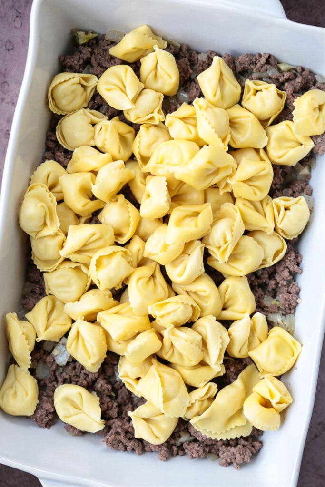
- I'm curious how wide the tortellini near (229, 408) is.
A) 6.0 cm
B) 1.7 cm
C) 3.2 cm
D) 11.3 cm
- C) 3.2 cm
- Tell me how far into the scene the tortellini near (229, 408) sits, measured from the camera.
A) 39.6 cm
B) 27.3 cm
C) 83.4 cm
D) 57.5 cm
- D) 57.5 cm
- the yellow pasta near (137, 44) vs the tortellini near (229, 408), which is bigger irl
A) the yellow pasta
B) the tortellini
- B) the tortellini
- At what distance from the camera does the yellow pasta near (137, 44) appear?
A) 27.3 cm
B) 57.9 cm
- B) 57.9 cm
